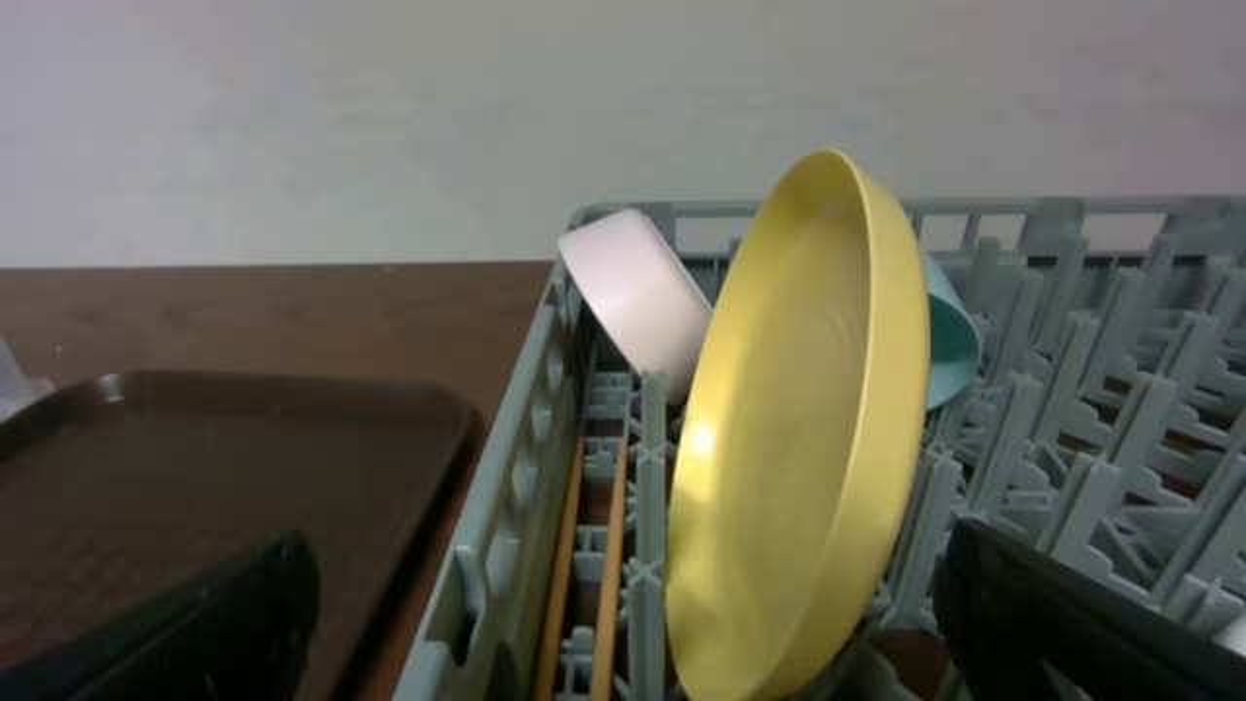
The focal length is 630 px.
What does the white bowl seen at (647,300) measure across?
51 mm

How far back from the lens is the plate seen at (806,402)?
241 mm

How long is the white bowl seen at (647,300), as best you can tell?
94 mm

